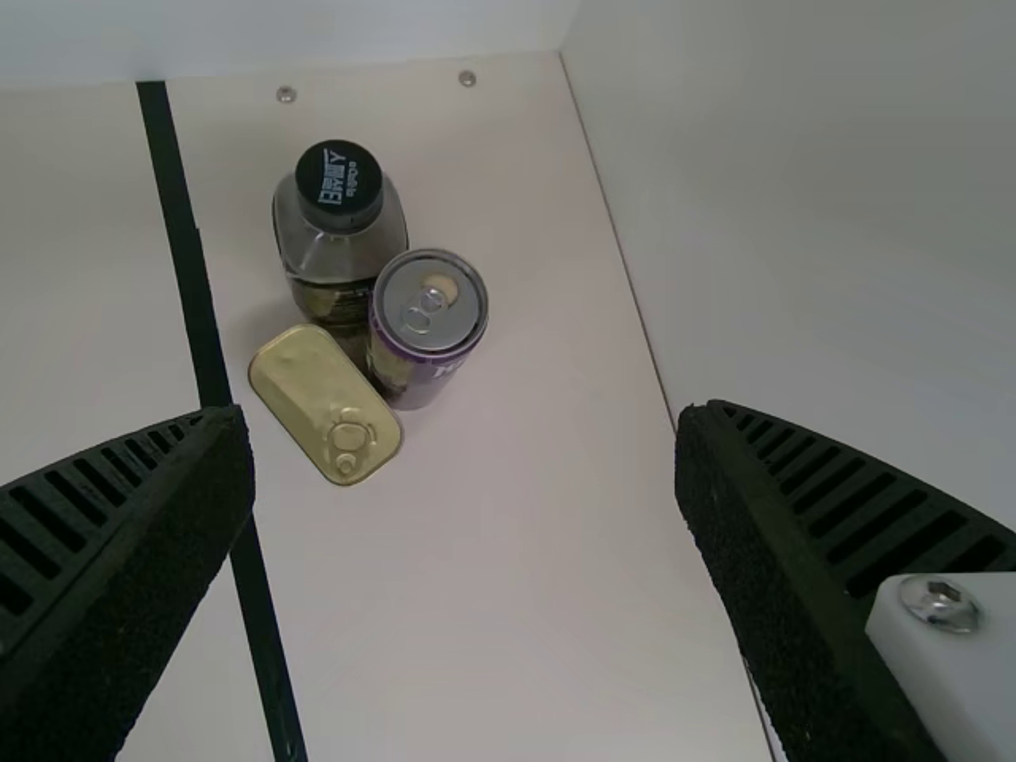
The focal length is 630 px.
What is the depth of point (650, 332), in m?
0.487
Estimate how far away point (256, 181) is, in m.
0.438
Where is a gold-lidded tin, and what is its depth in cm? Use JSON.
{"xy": [311, 388], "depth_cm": 37.3}
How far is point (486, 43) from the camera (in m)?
0.492
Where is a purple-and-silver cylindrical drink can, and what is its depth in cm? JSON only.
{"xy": [429, 308], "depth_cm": 29.3}
